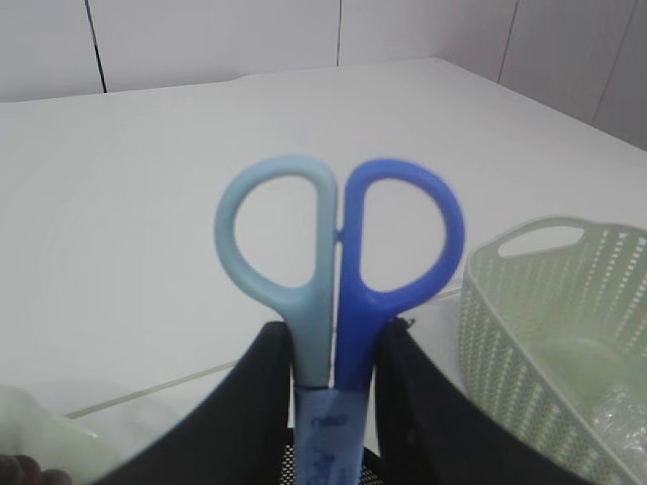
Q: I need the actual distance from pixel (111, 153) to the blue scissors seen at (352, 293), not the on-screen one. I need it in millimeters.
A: approx 546 mm
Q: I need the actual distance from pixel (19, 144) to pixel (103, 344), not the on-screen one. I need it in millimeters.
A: approx 362 mm
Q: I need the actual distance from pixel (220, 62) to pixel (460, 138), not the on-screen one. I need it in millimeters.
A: approx 416 mm
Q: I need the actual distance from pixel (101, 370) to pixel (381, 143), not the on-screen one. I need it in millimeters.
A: approx 429 mm
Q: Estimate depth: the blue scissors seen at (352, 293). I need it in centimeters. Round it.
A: Roughly 11 cm.
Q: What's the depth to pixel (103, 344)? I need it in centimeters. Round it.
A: Close to 35 cm.
